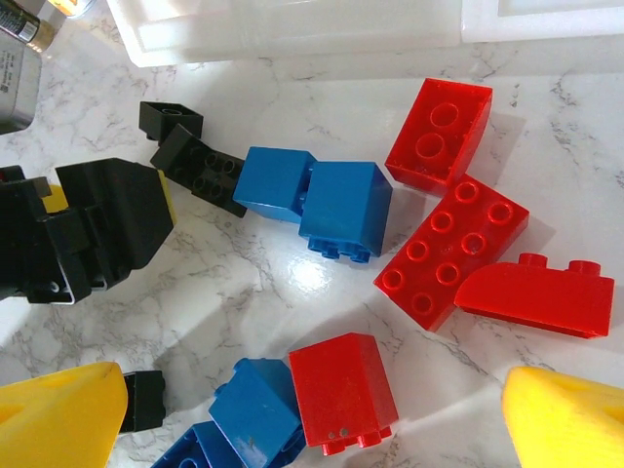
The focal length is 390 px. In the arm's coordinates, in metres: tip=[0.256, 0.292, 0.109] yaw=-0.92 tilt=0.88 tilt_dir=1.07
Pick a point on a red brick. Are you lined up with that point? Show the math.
Red brick: pixel (340, 390)
Going straight down, the gripper lands at: (408, 381)
Gap right in the image: about -0.019 m
Gap up in the image: about -0.004 m
Image right, in the arm's axes = (cos(yaw), sin(yaw)) = (cos(-0.92), sin(-0.92)) = (0.606, -0.796)
Image up, in the arm's axes = (-sin(yaw), cos(yaw)) = (0.796, 0.606)
Move = gap right * image right + gap up * image up = -0.019 * (0.606, -0.796) + (-0.004) * (0.796, 0.606) = (-0.015, 0.013) m
New position = tip + move = (0.256, 0.292) + (-0.015, 0.013) = (0.241, 0.305) m
Distance to move = sqrt((-0.015)^2 + 0.013^2) = 0.01985 m
Lined up (within 0.02 m)? 0.01985 < 0.02, so yes
